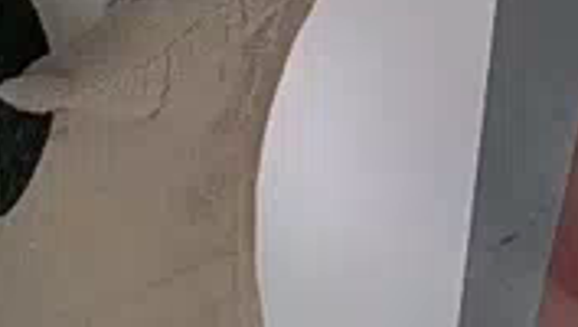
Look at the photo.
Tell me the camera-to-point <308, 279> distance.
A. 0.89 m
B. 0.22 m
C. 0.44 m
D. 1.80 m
C. 0.44 m
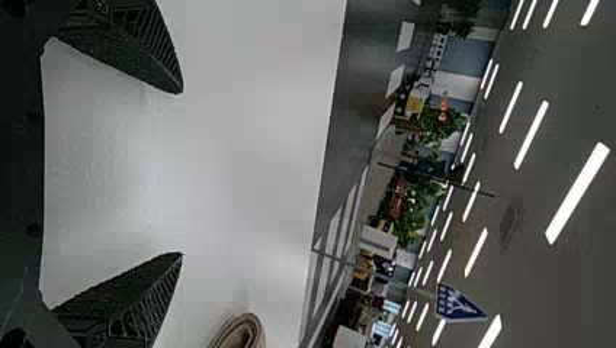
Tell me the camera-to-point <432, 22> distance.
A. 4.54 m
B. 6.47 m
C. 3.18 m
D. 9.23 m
D. 9.23 m
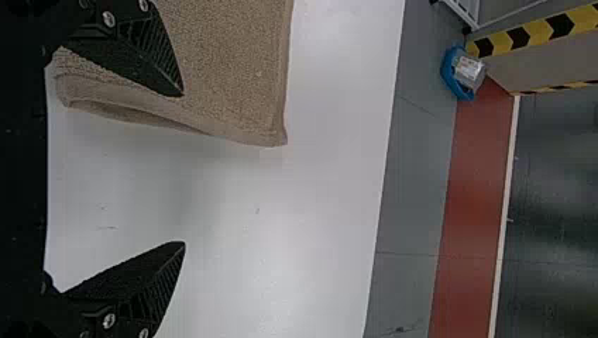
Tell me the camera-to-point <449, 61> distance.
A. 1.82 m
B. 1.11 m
A. 1.82 m
